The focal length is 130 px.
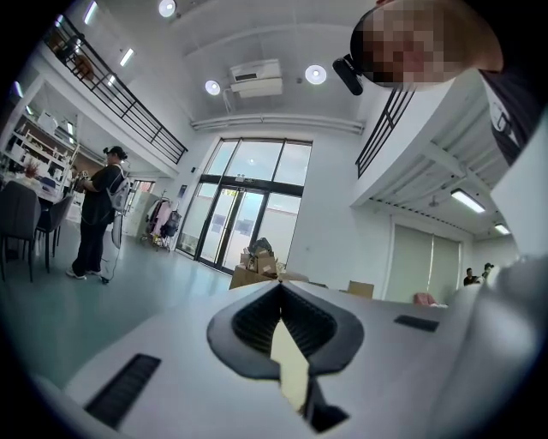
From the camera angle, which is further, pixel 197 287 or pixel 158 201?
pixel 158 201

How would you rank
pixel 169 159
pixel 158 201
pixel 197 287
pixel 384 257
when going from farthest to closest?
pixel 169 159, pixel 158 201, pixel 384 257, pixel 197 287

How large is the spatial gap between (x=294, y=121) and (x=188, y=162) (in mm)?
4952

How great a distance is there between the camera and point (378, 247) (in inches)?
126.12

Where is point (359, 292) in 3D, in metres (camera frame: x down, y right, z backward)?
(1.953, 2.202, -2.840)

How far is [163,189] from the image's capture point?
493.2cm

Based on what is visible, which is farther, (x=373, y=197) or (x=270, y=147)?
(x=270, y=147)

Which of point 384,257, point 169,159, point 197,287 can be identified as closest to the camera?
point 197,287

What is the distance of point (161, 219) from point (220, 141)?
444.1cm

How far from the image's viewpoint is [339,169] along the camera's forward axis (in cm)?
395.3

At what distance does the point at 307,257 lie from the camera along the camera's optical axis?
3433 mm

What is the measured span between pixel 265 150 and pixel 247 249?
410.9 centimetres

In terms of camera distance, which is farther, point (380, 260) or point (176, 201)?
point (176, 201)

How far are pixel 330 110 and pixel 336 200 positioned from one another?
4244 millimetres

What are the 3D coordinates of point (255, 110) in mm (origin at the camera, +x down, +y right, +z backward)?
(-5280, -1003, -5127)

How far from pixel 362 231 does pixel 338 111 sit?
5112 millimetres

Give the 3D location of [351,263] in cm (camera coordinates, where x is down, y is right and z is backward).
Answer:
(123.0, 208.9, -321.9)

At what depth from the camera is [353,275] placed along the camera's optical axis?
123.23 inches

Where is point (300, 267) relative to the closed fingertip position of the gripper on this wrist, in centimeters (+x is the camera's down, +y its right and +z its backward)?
(127.0, 64.0, -327.9)

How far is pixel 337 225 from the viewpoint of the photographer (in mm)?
3539

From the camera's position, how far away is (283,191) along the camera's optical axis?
4357 millimetres

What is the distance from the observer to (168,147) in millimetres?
4336

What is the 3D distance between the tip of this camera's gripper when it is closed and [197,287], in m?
3.189

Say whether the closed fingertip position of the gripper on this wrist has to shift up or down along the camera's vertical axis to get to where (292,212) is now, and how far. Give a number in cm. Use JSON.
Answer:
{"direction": "up", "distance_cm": 29.3}

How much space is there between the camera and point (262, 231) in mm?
4178

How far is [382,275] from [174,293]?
5085 mm

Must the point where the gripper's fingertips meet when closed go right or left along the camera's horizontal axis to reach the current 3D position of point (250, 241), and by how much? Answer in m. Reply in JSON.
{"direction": "left", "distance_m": 0.848}
